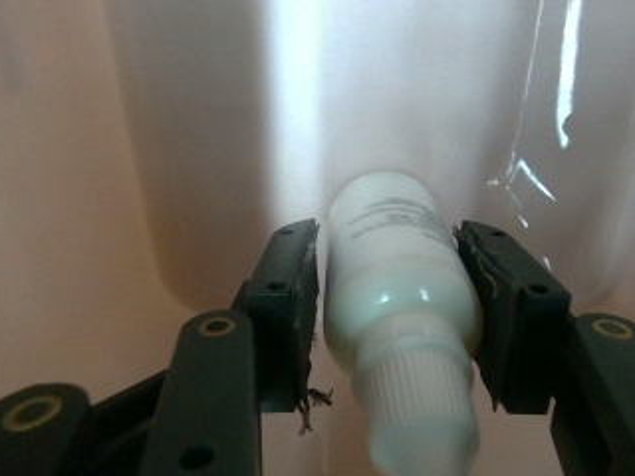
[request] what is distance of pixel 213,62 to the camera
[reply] 108 mm.
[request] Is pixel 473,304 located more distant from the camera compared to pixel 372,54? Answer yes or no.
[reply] No.
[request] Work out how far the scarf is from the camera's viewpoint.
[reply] This image doesn't seem to have a scarf in it.
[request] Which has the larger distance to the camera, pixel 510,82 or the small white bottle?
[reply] Pixel 510,82.
